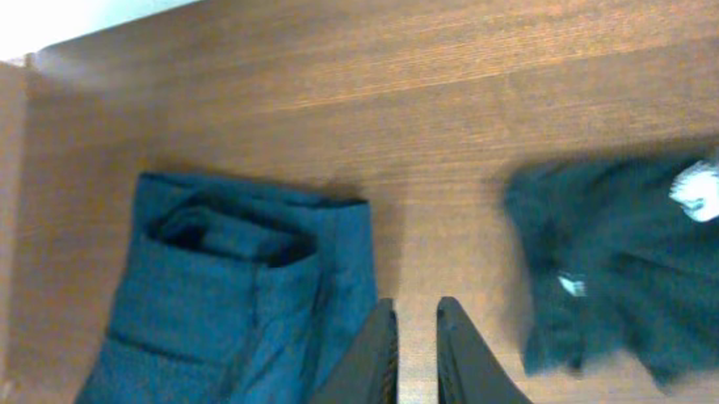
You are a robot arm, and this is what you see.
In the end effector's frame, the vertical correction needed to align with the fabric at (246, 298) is 7in down.
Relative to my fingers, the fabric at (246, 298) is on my left.
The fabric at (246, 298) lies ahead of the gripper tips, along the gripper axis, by 8in.
